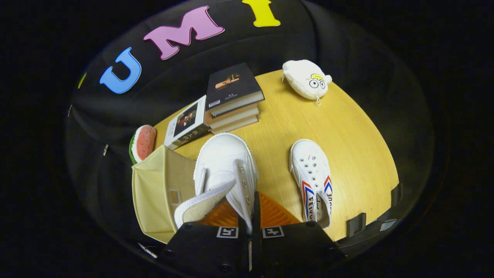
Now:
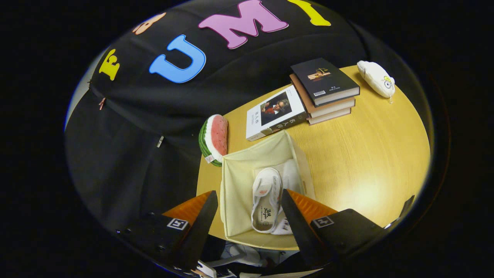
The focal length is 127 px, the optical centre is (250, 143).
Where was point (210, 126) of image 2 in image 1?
[137, 137]
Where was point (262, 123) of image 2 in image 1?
[174, 135]
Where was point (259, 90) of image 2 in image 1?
[189, 99]
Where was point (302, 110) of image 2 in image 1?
[202, 122]
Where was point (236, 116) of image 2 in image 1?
[163, 126]
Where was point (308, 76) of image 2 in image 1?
[216, 85]
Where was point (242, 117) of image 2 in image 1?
[165, 128]
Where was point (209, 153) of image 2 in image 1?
[135, 162]
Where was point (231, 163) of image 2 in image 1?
[142, 172]
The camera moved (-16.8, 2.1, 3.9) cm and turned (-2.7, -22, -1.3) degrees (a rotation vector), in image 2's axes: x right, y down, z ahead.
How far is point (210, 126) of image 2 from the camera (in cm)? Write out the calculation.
Match in image 1: (137, 137)
Lens distortion: too large to triangulate
Estimated depth ≈ 57.2 cm
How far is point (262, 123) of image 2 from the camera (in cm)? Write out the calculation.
Match in image 1: (174, 135)
Lens distortion: too large to triangulate
Estimated depth ≈ 48.3 cm
